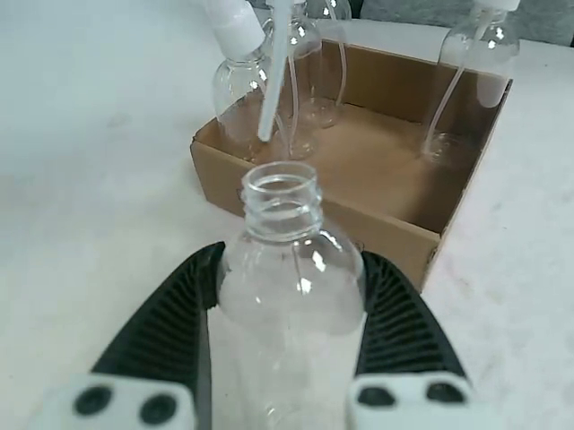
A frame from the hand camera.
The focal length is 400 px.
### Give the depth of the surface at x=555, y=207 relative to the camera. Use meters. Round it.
0.29 meters.

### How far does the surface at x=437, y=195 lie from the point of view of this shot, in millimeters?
306 millimeters.

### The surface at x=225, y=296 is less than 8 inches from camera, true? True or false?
True.

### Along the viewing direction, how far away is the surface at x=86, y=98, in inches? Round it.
16 inches.

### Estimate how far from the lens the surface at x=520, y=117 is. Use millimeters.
366 millimeters.

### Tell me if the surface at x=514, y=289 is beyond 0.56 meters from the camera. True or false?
False.

